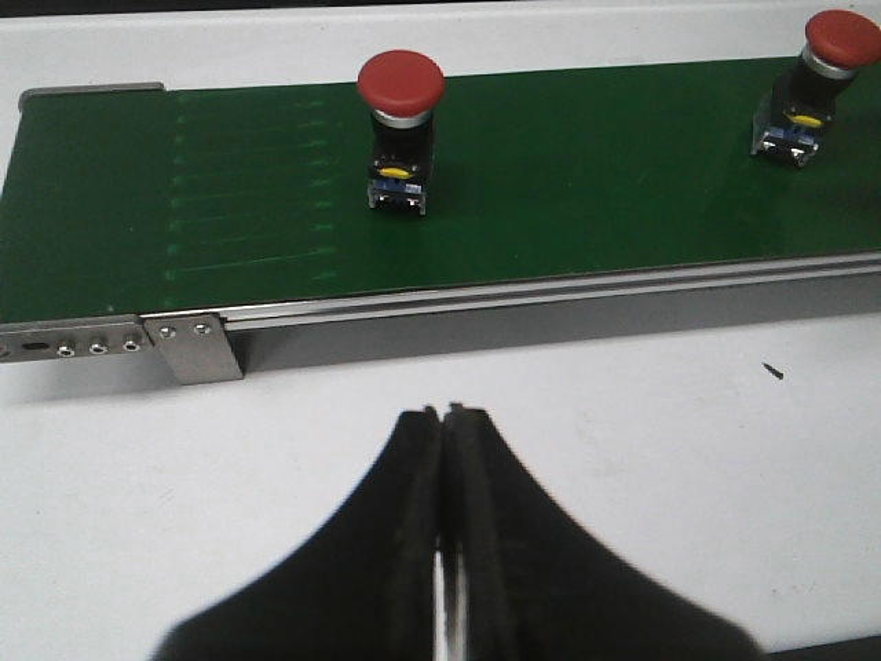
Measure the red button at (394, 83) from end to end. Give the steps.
Real size ≈ 3.7 cm
Endpoints: (358, 83), (443, 83)
Size in pixels = 443 − 358 = 85 px
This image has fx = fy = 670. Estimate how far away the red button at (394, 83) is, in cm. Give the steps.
Distance = focal length × real size / size in pixels = 670 × 3.7 / 85 = 29.2 cm
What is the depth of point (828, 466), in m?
0.359
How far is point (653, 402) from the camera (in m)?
0.374
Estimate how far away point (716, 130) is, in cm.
38.9
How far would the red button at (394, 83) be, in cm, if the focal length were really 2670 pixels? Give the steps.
Distance = focal length × real size / size in pixels = 2670 × 3.7 / 85 = 116.2 cm
